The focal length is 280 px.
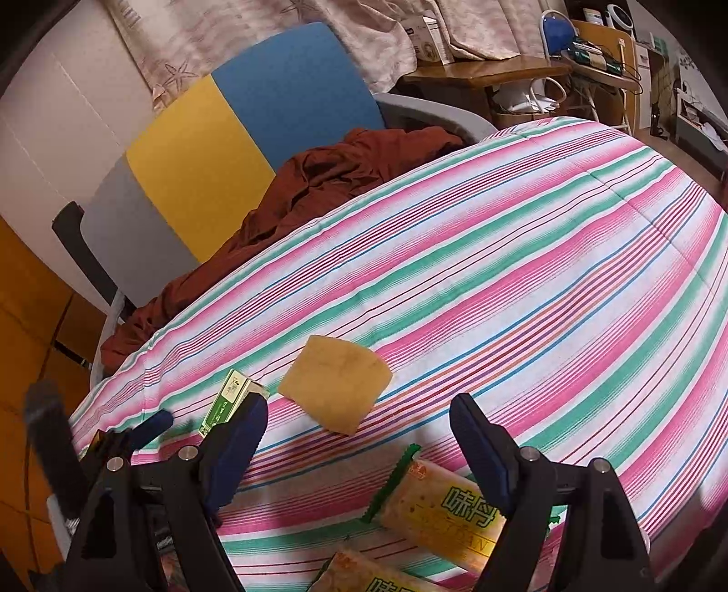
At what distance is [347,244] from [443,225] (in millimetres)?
101

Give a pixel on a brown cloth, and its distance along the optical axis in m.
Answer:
[314, 187], 0.419 m

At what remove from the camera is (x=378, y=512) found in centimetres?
13.6

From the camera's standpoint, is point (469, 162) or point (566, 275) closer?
point (566, 275)

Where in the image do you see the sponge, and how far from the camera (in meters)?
(337, 383), 0.183 meters

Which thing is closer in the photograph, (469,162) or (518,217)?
(518,217)

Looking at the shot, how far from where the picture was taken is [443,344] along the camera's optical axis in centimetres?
18.7

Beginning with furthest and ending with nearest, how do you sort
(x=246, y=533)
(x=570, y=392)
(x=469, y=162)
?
1. (x=469, y=162)
2. (x=246, y=533)
3. (x=570, y=392)

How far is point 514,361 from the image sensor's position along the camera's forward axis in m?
0.16

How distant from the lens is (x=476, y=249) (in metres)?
0.21

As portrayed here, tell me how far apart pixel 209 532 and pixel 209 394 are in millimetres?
248

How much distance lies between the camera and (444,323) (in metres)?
0.20

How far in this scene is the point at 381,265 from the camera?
0.25 metres

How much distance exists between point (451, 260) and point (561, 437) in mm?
160

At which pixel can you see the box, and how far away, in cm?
(230,399), 21.1 cm

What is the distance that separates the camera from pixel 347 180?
407 mm

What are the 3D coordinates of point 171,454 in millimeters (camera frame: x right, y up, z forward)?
(-211, -152, 239)

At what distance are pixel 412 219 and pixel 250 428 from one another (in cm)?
24.3

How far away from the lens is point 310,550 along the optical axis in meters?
0.14

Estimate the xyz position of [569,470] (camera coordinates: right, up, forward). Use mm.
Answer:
(68, -48, 60)
